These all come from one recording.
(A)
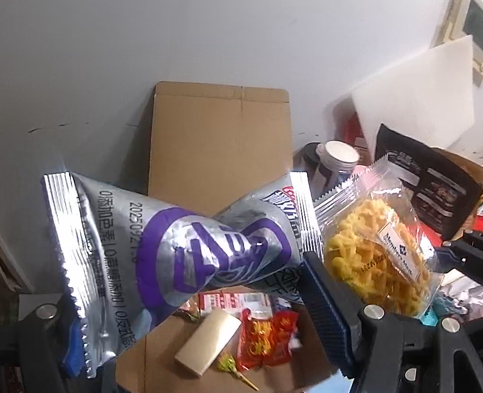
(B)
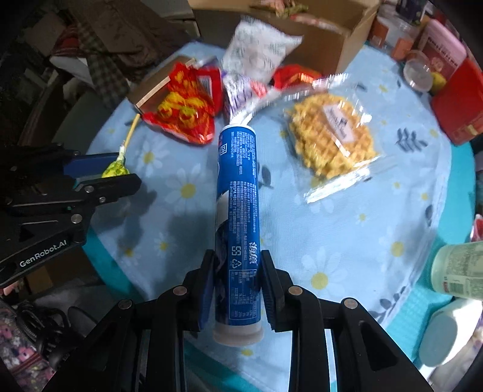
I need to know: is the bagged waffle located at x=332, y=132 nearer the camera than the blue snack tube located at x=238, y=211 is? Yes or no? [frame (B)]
No

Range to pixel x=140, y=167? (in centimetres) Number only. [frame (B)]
19.6

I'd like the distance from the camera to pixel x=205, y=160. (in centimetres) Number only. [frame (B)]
18.3

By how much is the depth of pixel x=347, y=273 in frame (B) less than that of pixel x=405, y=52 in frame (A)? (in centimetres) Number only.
30.5

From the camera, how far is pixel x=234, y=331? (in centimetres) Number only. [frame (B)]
8.5

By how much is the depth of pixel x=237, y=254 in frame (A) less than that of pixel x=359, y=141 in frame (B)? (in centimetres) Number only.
4.2

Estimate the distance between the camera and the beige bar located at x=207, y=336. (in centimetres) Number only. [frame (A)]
36.0

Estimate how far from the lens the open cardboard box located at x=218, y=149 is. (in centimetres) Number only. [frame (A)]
43.9

